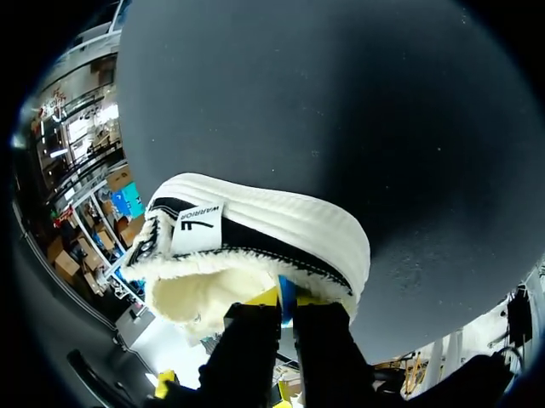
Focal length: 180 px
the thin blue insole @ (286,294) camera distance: 0.086 m.
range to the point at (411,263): 0.092 m.
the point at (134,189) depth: 0.987 m.
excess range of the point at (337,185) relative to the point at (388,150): 0.025 m.
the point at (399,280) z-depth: 0.103 m.
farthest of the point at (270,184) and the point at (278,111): The point at (270,184).
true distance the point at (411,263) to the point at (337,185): 0.072 m.
